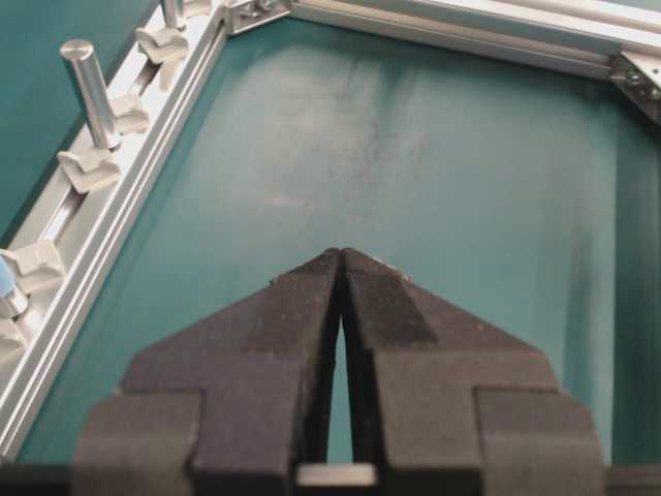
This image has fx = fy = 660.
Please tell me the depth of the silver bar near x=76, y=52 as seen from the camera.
9.4 inches
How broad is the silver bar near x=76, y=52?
0.4 inches
